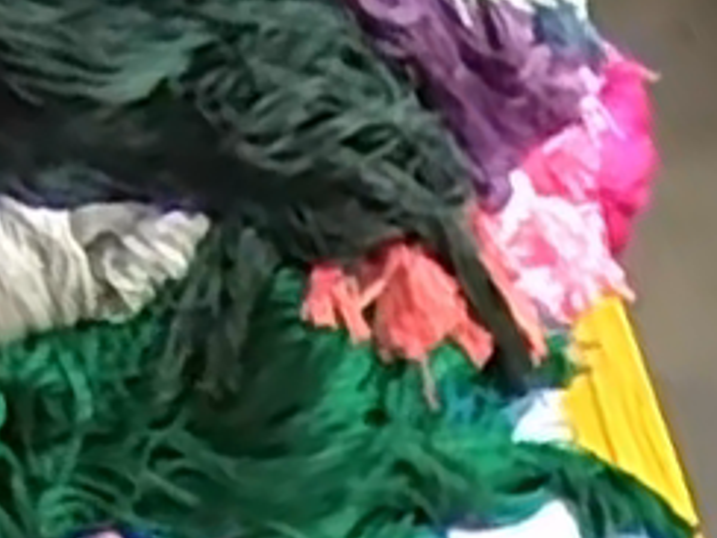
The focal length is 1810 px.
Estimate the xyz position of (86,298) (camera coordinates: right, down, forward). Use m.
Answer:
(-0.103, 0.011, 0.684)

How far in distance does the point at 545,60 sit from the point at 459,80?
50 millimetres

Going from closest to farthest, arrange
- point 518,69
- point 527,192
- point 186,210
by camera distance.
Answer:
point 186,210, point 518,69, point 527,192

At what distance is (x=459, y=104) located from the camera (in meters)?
0.779

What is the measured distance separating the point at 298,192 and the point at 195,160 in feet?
0.139

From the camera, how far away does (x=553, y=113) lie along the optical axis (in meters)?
0.821

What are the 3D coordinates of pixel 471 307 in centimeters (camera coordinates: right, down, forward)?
(4.6, 1.6, 75.2)

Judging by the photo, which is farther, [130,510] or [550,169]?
[550,169]

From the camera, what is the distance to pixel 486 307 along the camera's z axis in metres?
0.766

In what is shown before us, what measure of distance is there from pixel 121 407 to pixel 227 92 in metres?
0.128

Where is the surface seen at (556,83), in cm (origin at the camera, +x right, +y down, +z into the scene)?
(8.7, -8.1, 81.7)

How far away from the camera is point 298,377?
0.709 meters

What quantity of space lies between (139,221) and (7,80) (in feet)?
0.278

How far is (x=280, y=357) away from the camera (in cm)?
70.6

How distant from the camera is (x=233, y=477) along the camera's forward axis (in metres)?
0.717

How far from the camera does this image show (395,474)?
2.396 feet

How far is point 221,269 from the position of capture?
0.704m

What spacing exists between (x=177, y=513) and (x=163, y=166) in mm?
138

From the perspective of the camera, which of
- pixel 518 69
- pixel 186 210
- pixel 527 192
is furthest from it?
pixel 527 192

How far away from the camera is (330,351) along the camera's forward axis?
71.0cm

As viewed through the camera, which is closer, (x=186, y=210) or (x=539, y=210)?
(x=186, y=210)

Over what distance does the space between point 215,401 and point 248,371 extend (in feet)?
0.056
